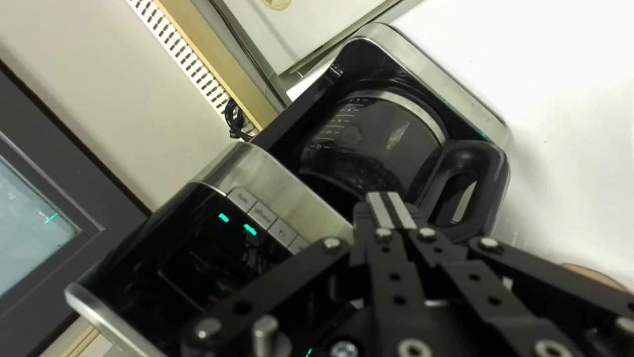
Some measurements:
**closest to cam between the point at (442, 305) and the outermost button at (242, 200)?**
the point at (442, 305)

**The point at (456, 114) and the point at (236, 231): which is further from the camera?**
the point at (456, 114)

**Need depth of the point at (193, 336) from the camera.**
approx. 0.081 metres

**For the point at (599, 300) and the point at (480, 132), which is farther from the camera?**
the point at (480, 132)

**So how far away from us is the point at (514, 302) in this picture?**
approx. 0.089 metres

